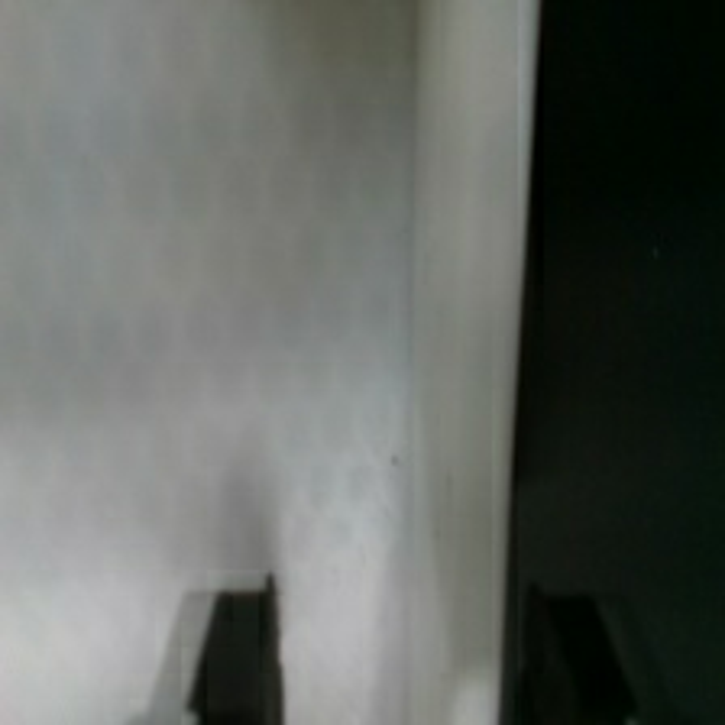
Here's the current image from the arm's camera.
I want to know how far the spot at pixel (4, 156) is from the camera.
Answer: Approximately 68 millimetres
